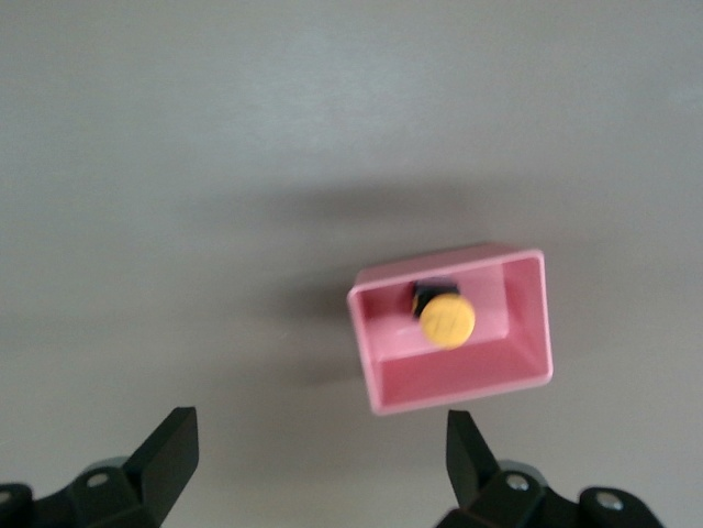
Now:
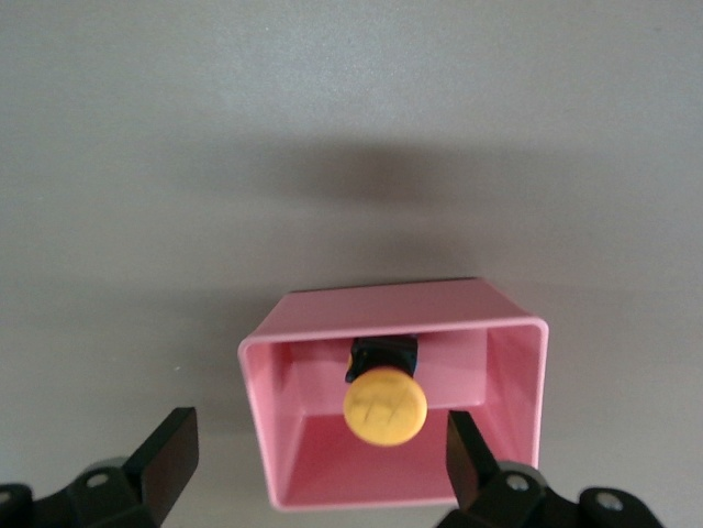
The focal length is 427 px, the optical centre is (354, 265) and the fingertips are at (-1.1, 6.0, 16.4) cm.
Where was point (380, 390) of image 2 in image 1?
[443, 307]
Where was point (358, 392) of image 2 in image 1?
[429, 311]
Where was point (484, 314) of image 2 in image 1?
[500, 253]
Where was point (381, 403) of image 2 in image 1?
[445, 316]
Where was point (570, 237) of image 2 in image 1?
[551, 204]
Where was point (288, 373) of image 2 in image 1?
[370, 325]
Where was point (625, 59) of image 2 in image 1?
[568, 86]
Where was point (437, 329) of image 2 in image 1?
[469, 268]
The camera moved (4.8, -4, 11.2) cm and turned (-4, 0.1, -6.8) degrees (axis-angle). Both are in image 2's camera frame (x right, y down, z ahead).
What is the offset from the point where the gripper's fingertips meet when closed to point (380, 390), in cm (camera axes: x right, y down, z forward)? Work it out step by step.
Same point in image 1: (443, 307)
Lens distortion: small
With the camera's turn undone = (443, 307) rotated by (4, -0.1, 6.8) degrees = (438, 287)
Shift in y = 287 - 390 = -103 px
Pixels from centre = 287 - 265 = 22 px
Depth = (focal length * move down - pixels from centre * move ahead) / shift = (427 * (-4) - 22 * 11.2) / (-103) = (-1708 - 246.4) / (-103) = -1954.4 / (-103) = 19.0 cm
Right of the camera = (x - centre x) * depth / focal length = (380 - 354) * 19.0 / 427 = 1.2 cm
Down from the camera = (y - centre y) * depth / focal length = (390 - 265) * 19.0 / 427 = 5.6 cm
Offset = (right, down, depth) - fingertips = (1.2, 5.6, 19.0) - (-1.1, 6.0, 16.4) = (2.3, -0.4, 2.6) cm
If I closed now, would that point be between the fingertips? no
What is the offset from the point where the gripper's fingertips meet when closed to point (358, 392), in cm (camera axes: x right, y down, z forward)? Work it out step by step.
Same point in image 1: (429, 311)
Lens distortion: small
With the camera's turn undone = (429, 311) rotated by (4, -0.1, 6.8) degrees = (424, 290)
Shift in y = 290 - 392 = -102 px
Pixels from centre = 290 - 265 = 25 px
Depth = (focal length * move down - pixels from centre * move ahead) / shift = (427 * (-4) - 25 * 11.2) / (-102) = (-1708 - 280) / (-102) = -1988 / (-102) = 19.5 cm
Right of the camera = (x - centre x) * depth / focal length = (358 - 354) * 19.5 / 427 = 0.2 cm
Down from the camera = (y - centre y) * depth / focal length = (392 - 265) * 19.5 / 427 = 5.8 cm
Offset = (right, down, depth) - fingertips = (0.2, 5.8, 19.5) - (-1.1, 6.0, 16.4) = (1.3, -0.2, 3.1) cm
If I closed now, would that point be between the fingertips? no
